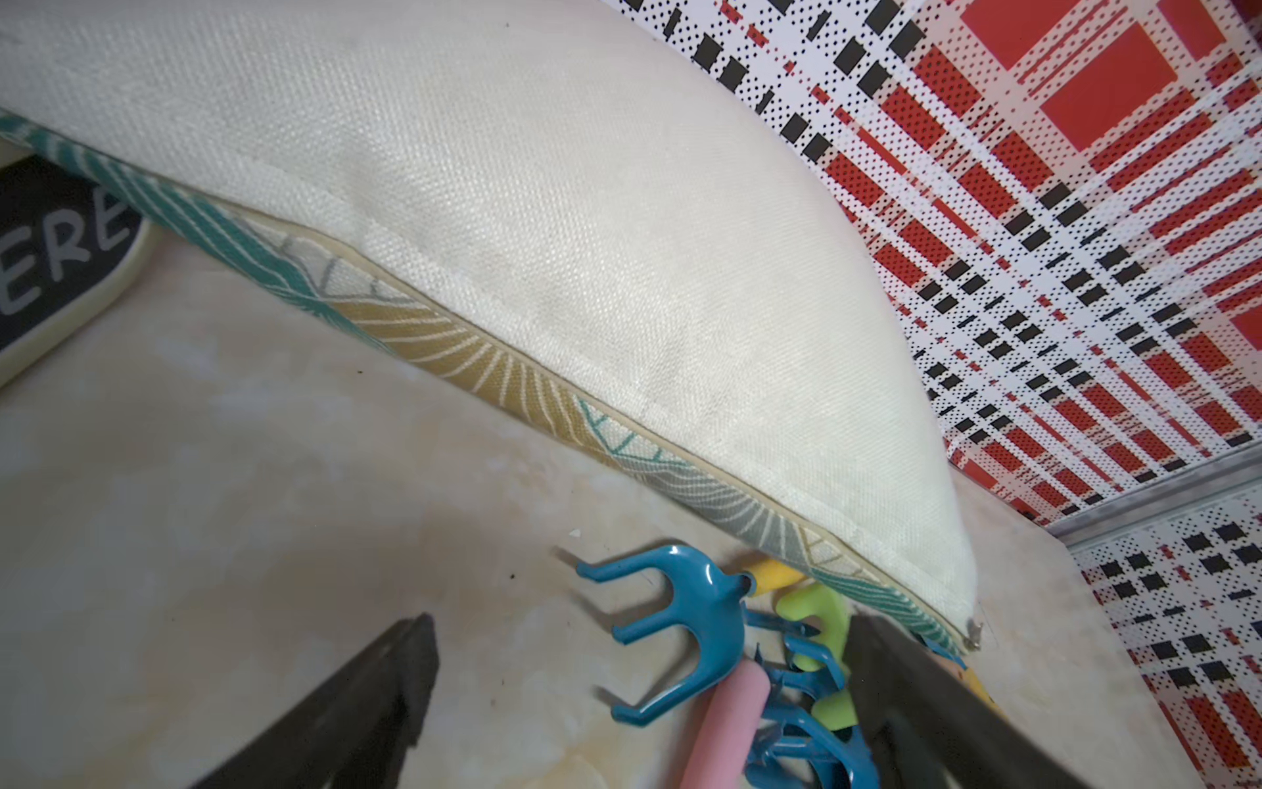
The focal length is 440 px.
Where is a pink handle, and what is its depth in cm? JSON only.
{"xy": [729, 727], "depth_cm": 21.3}
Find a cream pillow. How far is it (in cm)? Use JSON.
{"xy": [484, 179], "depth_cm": 14.6}
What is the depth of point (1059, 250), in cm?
49.3
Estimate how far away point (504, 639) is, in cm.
20.3
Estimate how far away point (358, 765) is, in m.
0.078
